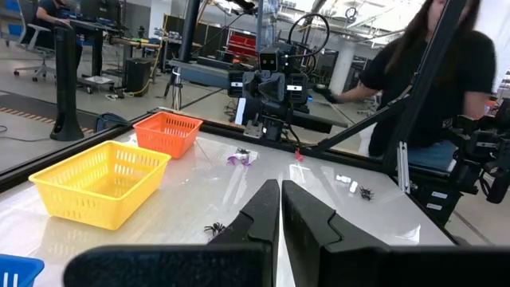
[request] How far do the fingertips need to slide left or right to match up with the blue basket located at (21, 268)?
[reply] left 190mm
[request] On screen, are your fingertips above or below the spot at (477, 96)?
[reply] below
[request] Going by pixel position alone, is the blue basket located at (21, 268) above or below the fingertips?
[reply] below
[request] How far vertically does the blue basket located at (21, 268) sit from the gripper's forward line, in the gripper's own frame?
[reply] down 99mm
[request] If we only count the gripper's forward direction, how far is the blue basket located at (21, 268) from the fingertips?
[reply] approximately 55mm
